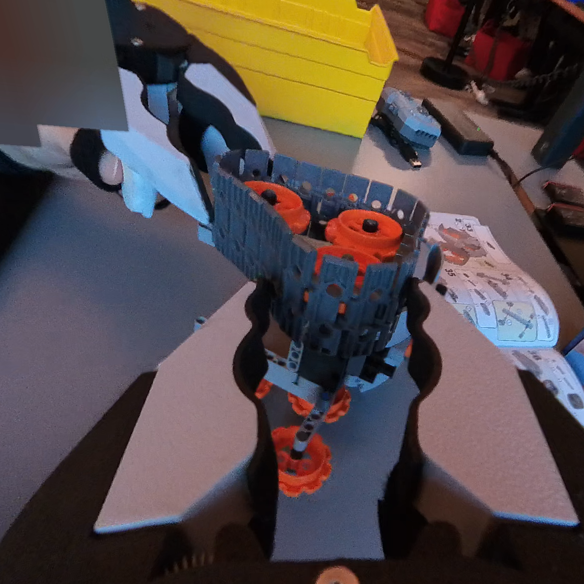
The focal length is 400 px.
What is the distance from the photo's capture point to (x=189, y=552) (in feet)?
0.21

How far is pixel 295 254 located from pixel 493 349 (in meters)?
0.07

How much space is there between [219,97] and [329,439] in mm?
206

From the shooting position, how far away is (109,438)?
79 millimetres

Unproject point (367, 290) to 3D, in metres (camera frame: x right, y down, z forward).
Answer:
(0.025, 0.000, 0.124)

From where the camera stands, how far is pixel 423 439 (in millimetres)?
71

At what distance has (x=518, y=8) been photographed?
3.01 meters

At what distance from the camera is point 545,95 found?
2638mm

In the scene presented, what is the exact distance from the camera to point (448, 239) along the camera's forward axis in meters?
0.40

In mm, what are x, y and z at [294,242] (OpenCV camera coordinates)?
(2, -15, 129)

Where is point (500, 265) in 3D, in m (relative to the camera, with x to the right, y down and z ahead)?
(0.211, -0.025, 0.373)

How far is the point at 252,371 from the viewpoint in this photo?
10.3 centimetres

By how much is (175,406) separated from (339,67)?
18.45 inches

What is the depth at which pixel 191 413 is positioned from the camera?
83mm

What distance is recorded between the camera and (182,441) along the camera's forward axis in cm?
7.7

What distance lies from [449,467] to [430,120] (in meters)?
0.55
